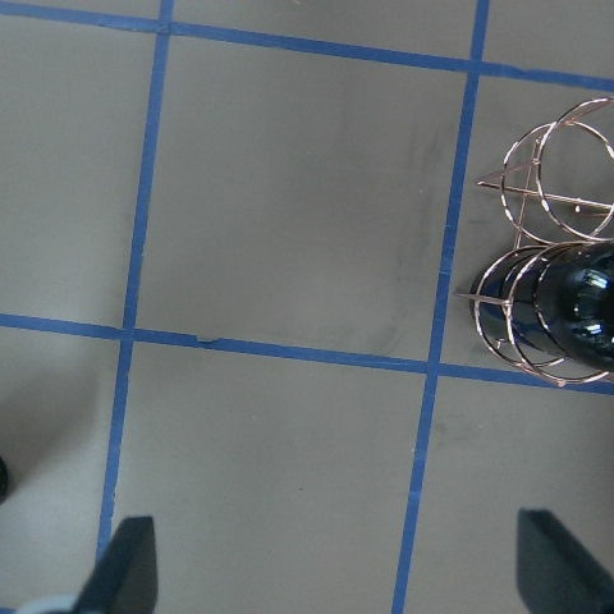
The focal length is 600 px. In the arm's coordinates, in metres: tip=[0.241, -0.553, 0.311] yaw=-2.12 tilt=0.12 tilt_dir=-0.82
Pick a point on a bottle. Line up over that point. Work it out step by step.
Bottle: at (608, 306)
Going straight down, the gripper lands at: (292, 379)
Gap right in the image ~ 0.156 m
Gap up in the image ~ 0.055 m
Image right, in the arm's axes = (cos(yaw), sin(yaw)) = (cos(-2.12), sin(-2.12)) = (-0.522, -0.853)
Image up, in the arm's axes = (-sin(yaw), cos(yaw)) = (0.853, -0.522)
Move = gap right * image right + gap up * image up = 0.156 * (-0.522, -0.853) + 0.055 * (0.853, -0.522) = (-0.035, -0.162) m
Target = tip + move = (0.241, -0.553) + (-0.035, -0.162) = (0.206, -0.715) m
Distance to move = sqrt((-0.035)**2 + (-0.162)**2) = 0.166 m
Lined up before moving (within 0.02 m)? 0.166 >= 0.02, so no
